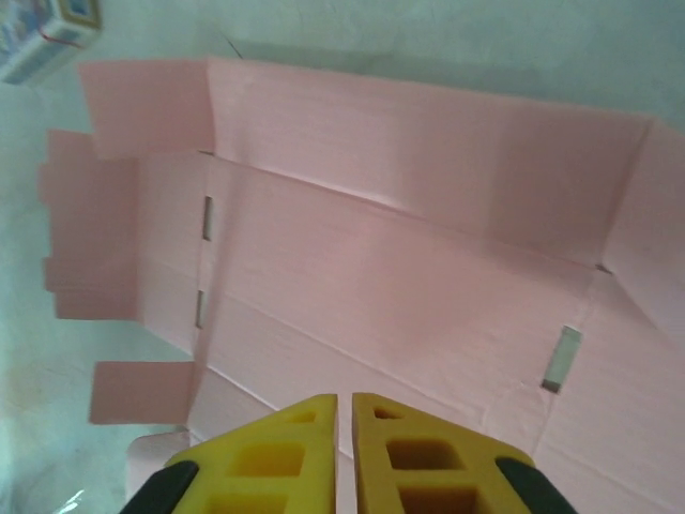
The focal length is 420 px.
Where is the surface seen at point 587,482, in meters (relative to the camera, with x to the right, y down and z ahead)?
(0.072, 0.065, 0.121)

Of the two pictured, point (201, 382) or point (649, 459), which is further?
point (201, 382)

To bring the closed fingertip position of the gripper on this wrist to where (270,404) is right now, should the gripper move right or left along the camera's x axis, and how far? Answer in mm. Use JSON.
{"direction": "left", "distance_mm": 31}

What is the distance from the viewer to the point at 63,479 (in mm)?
328

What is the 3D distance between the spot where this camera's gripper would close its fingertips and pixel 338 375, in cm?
7.1

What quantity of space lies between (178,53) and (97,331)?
0.573 ft

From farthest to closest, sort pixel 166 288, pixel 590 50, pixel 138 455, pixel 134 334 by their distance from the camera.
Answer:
1. pixel 138 455
2. pixel 134 334
3. pixel 166 288
4. pixel 590 50

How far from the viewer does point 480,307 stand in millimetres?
129

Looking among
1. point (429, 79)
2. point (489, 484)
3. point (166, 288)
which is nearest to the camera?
point (489, 484)

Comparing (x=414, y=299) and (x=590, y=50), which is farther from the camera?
(x=414, y=299)

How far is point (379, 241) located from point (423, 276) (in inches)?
0.76

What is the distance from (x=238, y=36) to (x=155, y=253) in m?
0.112

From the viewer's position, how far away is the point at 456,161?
4.95 inches

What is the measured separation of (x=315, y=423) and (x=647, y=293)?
9.0 cm

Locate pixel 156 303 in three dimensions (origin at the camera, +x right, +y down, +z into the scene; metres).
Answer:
(-0.095, 0.024, 0.220)

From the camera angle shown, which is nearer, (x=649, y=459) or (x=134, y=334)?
(x=649, y=459)

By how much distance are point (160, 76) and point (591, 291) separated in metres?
0.171

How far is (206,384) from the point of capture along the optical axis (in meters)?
0.210

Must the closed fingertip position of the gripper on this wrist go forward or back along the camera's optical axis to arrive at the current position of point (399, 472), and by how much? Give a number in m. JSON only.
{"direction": "back", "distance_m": 0.033}

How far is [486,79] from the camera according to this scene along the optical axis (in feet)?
0.385

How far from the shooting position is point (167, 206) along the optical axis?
0.663 feet

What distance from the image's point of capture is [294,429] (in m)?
0.073

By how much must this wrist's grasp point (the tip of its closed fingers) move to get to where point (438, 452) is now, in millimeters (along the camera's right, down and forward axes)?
(15, -3, -23)

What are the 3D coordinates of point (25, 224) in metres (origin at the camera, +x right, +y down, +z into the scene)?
(-0.217, -0.024, 0.289)

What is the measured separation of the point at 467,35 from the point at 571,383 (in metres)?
0.103

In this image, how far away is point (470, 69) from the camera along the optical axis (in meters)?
0.119

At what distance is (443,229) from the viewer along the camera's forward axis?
131 mm
